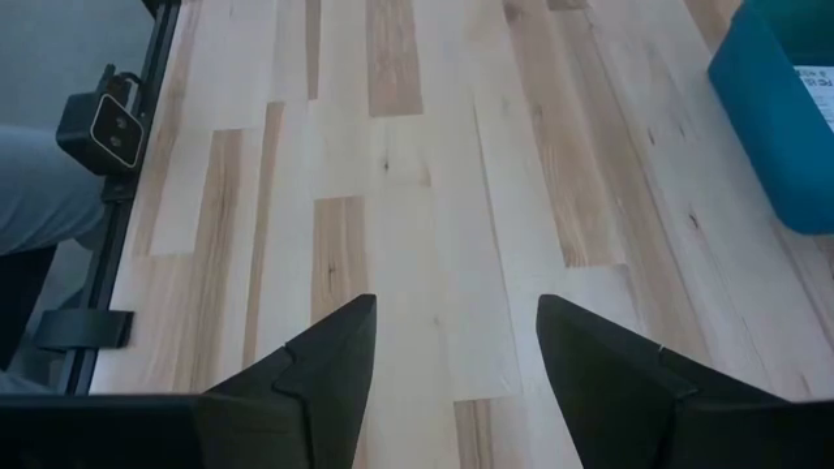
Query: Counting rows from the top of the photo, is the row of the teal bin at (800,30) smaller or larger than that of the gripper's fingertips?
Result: The row number is smaller for the teal bin at (800,30).
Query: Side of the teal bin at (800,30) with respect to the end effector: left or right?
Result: Pretty sure it's right.
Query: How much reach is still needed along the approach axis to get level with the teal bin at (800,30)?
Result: It's 29.1 cm.
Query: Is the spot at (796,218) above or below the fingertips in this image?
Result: The spot at (796,218) appears above the fingertips in the image.
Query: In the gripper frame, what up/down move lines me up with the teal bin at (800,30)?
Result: Go 9.5 cm up.
